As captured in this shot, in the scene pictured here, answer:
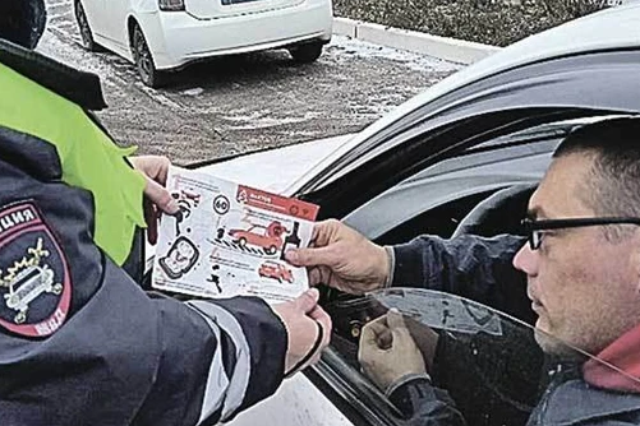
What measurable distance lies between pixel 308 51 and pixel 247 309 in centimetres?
847

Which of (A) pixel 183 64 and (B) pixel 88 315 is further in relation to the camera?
(A) pixel 183 64

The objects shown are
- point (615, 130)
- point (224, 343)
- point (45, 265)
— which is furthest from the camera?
point (615, 130)

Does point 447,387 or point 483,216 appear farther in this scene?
point 483,216

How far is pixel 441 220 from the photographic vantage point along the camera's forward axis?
224 cm

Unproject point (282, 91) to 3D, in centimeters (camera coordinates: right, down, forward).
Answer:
(-32, -104, 884)

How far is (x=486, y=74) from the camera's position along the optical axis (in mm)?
1620

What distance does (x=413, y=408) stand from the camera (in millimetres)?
1578

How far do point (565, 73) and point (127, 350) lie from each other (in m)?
0.71

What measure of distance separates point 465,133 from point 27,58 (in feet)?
2.75

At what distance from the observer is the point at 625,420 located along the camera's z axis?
1.26 metres

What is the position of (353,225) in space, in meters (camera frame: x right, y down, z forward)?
(0.06, 0.02, 2.02)

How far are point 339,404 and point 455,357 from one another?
0.20 meters

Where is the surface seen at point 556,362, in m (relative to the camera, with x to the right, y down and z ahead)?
(0.33, 0.21, 1.47)

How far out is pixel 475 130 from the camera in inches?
67.9

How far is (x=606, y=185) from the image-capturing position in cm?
156

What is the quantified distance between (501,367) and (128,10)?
8.45 metres

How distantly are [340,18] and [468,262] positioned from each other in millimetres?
9586

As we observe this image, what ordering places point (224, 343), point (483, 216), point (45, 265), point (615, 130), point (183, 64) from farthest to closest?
1. point (183, 64)
2. point (483, 216)
3. point (615, 130)
4. point (224, 343)
5. point (45, 265)

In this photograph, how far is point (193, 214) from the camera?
5.41 feet

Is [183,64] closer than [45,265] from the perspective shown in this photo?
No

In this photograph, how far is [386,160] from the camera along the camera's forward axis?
6.20 ft

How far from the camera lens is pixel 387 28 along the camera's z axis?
404 inches
